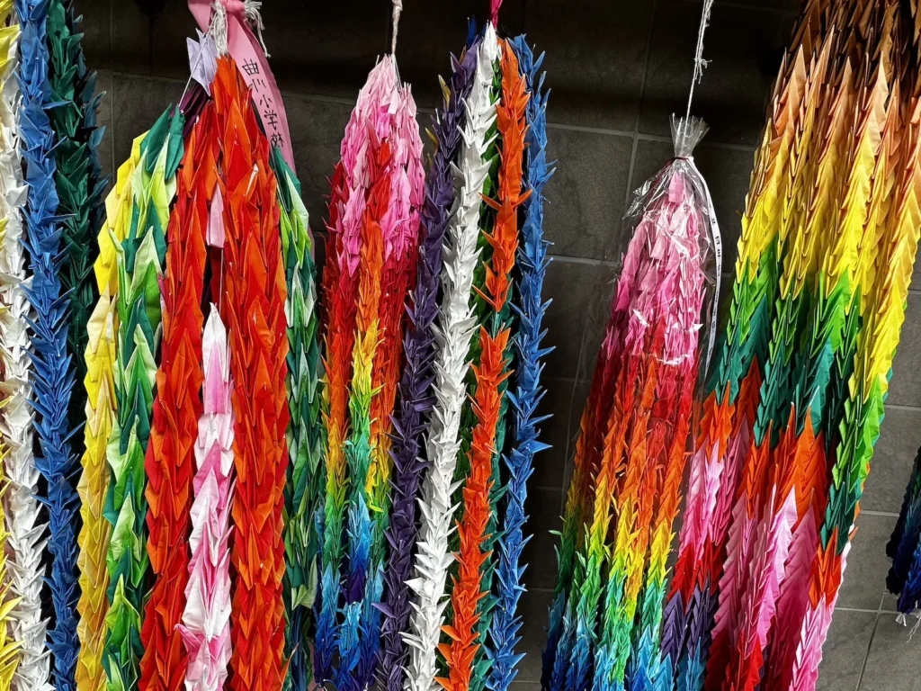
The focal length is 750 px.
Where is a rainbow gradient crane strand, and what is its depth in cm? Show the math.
Position in the image: (342, 339)
Edges: (318, 680), (379, 63)
Size in the image = √((379 − 318)² + (680 − 63)²) = 620 px
Actual size ≈ 86.0 cm
Depth = focal length × actual size / size in the image = 750 × 86.0 / 620 = 104.0 cm
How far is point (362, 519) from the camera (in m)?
1.045
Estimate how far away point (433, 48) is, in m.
1.212
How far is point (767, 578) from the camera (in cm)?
108.2
